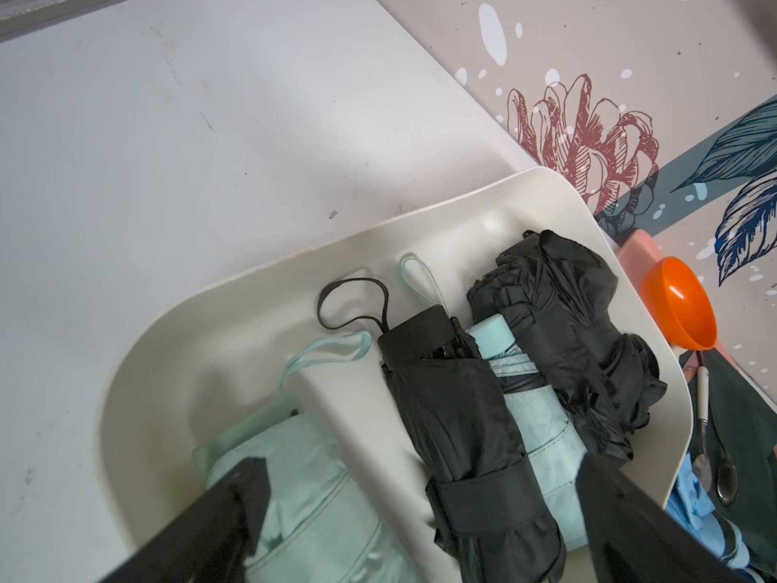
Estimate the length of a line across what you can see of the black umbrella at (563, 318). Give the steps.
Real size ≈ 18.1 cm
Edge pixels: (505, 251), (648, 415)
Apparent size = √((648 − 505)² + (415 − 251)²) = 218 px
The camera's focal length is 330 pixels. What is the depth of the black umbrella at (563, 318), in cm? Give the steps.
Distance = focal length × real size / apparent size = 330 × 18.1 / 218 = 27.4 cm
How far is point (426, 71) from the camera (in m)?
0.398
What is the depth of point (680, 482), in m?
0.272
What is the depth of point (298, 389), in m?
0.209
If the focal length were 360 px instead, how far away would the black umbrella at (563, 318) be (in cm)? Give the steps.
Distance = focal length × real size / apparent size = 360 × 18.1 / 218 = 29.9 cm
